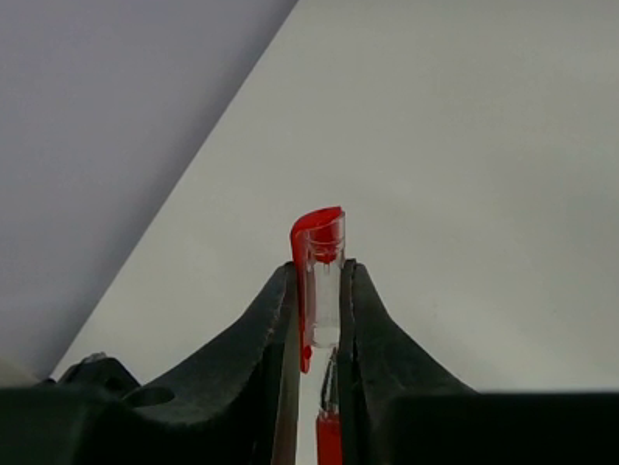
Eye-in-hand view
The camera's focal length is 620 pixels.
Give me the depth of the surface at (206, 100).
about 68.8 cm
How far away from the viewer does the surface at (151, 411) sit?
about 6.9 cm
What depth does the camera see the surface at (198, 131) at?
about 69.3 cm
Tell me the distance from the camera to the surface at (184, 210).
about 63.7 cm
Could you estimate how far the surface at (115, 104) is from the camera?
about 63.1 cm
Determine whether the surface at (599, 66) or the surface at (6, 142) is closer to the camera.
the surface at (599, 66)
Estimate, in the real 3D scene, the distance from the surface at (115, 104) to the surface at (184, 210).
about 12.8 cm
